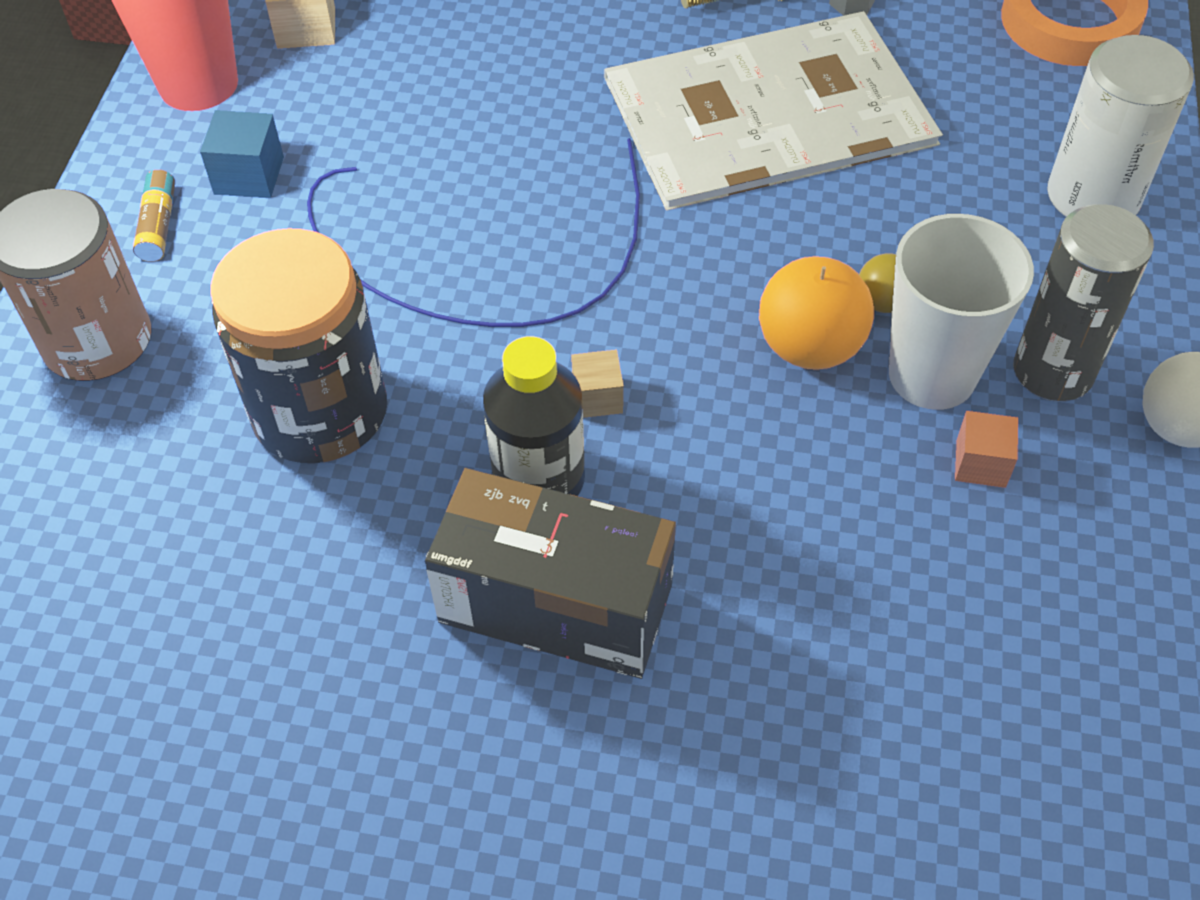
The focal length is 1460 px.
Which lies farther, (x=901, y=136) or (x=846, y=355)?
(x=901, y=136)

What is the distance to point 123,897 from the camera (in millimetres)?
769

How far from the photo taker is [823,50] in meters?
1.123

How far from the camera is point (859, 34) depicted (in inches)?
44.59

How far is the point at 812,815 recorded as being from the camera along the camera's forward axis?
0.790 meters

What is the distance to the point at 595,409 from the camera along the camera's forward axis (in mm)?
935

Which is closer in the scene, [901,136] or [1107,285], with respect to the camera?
[1107,285]

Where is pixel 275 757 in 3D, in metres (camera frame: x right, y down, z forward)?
(-0.181, 0.171, 0.812)

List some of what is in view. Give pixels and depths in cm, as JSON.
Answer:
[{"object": "battery", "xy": [154, 215], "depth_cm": 101.9}, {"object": "box", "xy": [552, 571], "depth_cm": 79.2}]

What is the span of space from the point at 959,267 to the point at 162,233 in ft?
1.777

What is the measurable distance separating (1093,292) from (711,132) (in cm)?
33.4

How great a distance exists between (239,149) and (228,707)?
40.9 centimetres

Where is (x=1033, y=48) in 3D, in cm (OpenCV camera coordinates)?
(33.6, -31.1, 112.8)

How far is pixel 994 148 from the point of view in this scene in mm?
1075

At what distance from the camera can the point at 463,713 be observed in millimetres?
826

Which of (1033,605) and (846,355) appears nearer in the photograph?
(1033,605)

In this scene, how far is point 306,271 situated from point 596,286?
0.766ft

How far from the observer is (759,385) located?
3.131 feet
